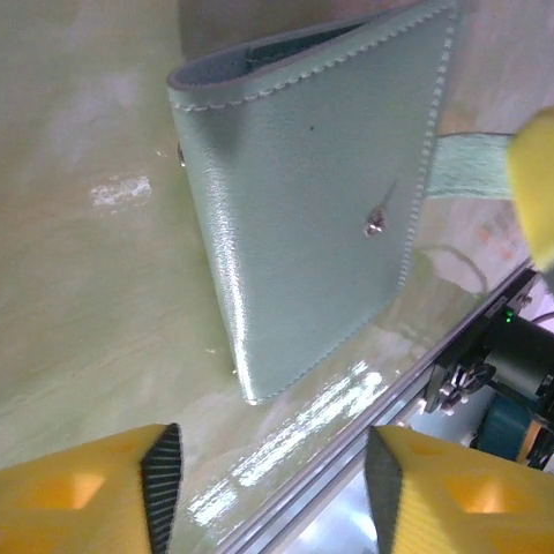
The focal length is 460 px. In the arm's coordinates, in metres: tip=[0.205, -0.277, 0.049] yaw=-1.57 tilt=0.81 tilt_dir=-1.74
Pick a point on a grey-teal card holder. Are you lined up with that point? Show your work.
Grey-teal card holder: at (306, 127)
Spot straight below the gripper: (164, 328)
Gap right in the image ≈ 0.028 m
Gap up in the image ≈ 0.051 m
Image right, in the arm's axes = (cos(yaw), sin(yaw)) = (cos(-1.57), sin(-1.57)) = (0.001, -1.000)
Image up, in the arm's axes = (-sin(yaw), cos(yaw)) = (1.000, 0.001)
Move = gap right * image right + gap up * image up = 0.028 * (0.001, -1.000) + 0.051 * (1.000, 0.001) = (0.051, -0.028) m
Goal = tip + move = (0.205, -0.277) + (0.051, -0.028) = (0.256, -0.305) m
Distance to move = sqrt(0.051^2 + (-0.028)^2) = 0.058 m
Lined up (within 0.02 m)? 0.058 >= 0.02, so no
